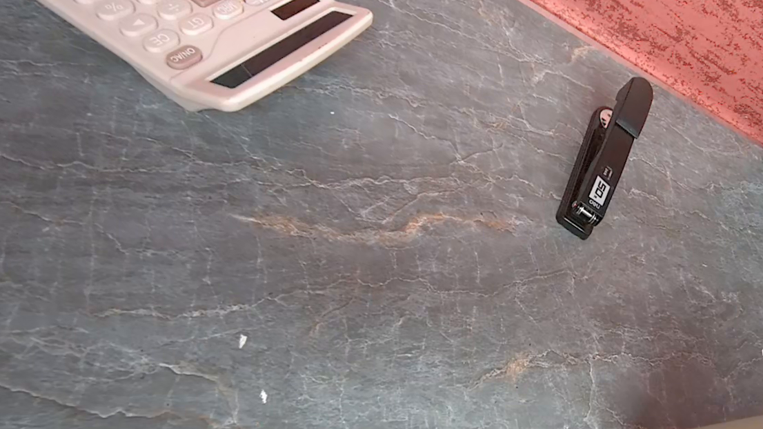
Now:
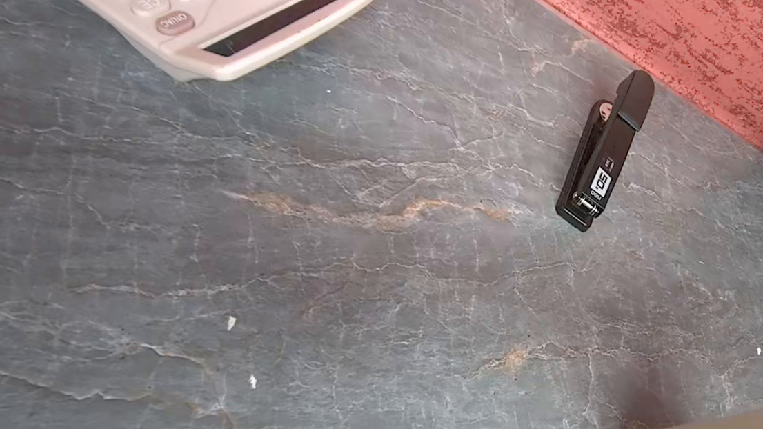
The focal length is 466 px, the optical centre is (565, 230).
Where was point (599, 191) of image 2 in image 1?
[597, 200]
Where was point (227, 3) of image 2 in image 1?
[232, 34]
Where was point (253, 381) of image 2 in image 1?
[264, 396]
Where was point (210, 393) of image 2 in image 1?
[223, 408]
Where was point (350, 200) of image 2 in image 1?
[353, 218]
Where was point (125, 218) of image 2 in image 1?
[143, 244]
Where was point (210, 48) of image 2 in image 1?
[217, 80]
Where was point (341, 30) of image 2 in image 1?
[343, 52]
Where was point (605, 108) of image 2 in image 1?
[605, 115]
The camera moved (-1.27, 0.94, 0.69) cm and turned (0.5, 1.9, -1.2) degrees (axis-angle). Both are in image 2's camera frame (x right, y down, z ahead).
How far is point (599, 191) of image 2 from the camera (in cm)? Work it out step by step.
Same point in image 1: (597, 200)
Lens distortion: small
Without the rotation = (597, 200) rotated by (-0.5, -1.9, 1.2) degrees = (582, 205)
Disparity in x = 582 - 599 = -17 px
Pixels from centre = 582 - 565 = 17 px
Depth = (focal length * move right - pixels from centre * move ahead) / disparity = (466 * (-1.27) - 17 * 0.69) / (-17) = (-591.82 - 11.73) / (-17) = -603.55 / (-17) = 35.5 cm
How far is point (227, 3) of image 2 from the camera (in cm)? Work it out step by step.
Same point in image 1: (232, 34)
Lens distortion: small, but non-square pixels can throw off triangulation
Depth by eye: about 26.0 cm
